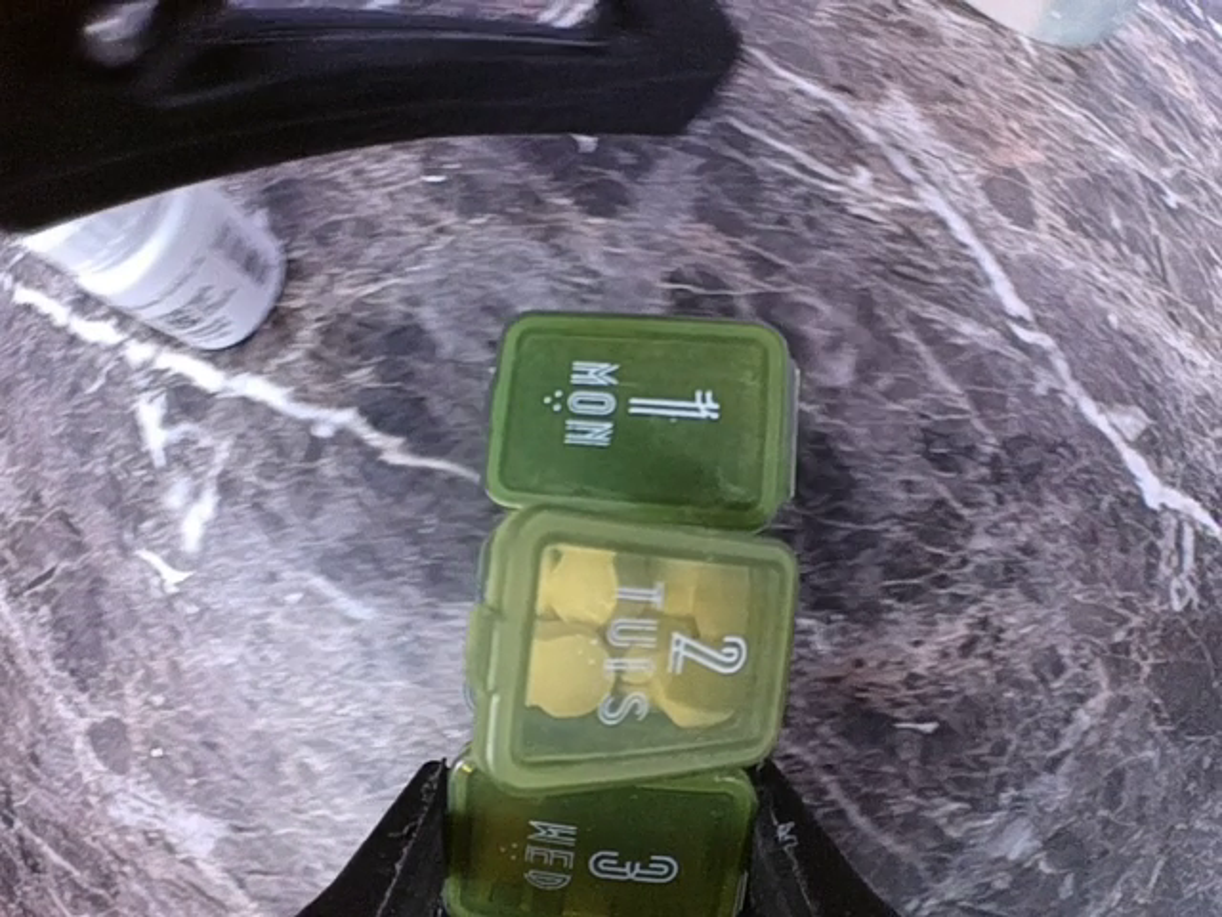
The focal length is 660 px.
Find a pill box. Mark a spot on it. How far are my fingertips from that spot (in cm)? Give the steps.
Where the fingertips would meet: at (595, 791), depth ≈ 9.4 cm
Pill box: at (625, 415), depth ≈ 8.4 cm
Forward = object depth - fingertip depth = 8.4 - 9.4 = -1.0 cm
Right of the fingertips ≈ 0.4 cm
Down from the fingertips ≈ -5.8 cm
Total distance = √(forward² + right² + down²) = √((-1.0)² + 0.4² + (-5.8)²) = 5.9 cm
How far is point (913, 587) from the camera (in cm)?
11.5
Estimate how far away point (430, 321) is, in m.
0.131
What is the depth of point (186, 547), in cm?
12.8
